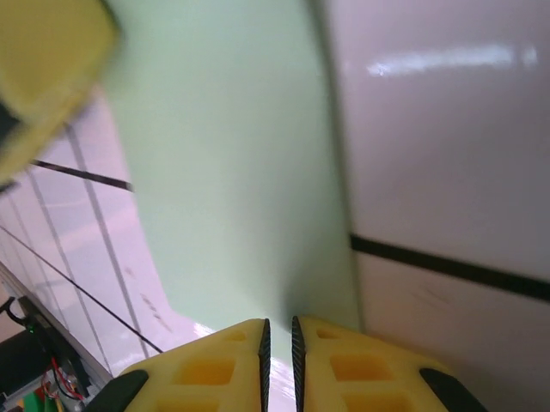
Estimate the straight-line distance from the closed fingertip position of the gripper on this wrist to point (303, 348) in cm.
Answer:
2.1

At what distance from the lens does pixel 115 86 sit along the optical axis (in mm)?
115

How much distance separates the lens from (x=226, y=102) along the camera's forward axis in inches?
3.29

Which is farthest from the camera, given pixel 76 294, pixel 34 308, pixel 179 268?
pixel 34 308

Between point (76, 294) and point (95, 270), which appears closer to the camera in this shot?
point (95, 270)

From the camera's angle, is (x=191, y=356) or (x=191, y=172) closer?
(x=191, y=356)

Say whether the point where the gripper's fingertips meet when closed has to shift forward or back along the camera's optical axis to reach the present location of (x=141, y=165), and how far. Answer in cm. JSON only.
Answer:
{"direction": "forward", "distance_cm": 3.0}

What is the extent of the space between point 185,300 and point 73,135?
9.2cm

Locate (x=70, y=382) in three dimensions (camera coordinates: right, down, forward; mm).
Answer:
(-258, 219, 426)

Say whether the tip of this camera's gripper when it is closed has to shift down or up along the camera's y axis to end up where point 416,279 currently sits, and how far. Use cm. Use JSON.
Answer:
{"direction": "up", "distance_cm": 2.0}

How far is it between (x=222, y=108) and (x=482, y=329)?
74 millimetres

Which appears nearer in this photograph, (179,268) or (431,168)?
(431,168)

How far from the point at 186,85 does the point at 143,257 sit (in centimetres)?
9.2

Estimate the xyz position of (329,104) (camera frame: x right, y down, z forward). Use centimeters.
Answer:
(1.1, -2.0, 6.6)

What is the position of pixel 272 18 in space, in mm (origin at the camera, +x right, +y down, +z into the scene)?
(0, -38, 67)

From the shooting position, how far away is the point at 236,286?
0.356 feet

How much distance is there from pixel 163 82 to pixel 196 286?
7.2 cm

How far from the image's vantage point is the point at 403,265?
0.224 ft

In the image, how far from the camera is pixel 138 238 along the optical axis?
149mm

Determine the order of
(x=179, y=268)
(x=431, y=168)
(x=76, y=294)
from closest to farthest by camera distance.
(x=431, y=168) → (x=179, y=268) → (x=76, y=294)

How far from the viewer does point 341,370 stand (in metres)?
0.070

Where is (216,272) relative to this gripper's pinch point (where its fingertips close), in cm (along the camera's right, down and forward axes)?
(-2.1, -1.3, 2.1)

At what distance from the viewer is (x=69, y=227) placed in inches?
8.45

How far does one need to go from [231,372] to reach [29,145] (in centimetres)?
8.8

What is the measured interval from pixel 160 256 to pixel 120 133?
51mm

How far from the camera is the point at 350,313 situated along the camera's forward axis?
83mm

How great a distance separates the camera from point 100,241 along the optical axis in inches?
7.34
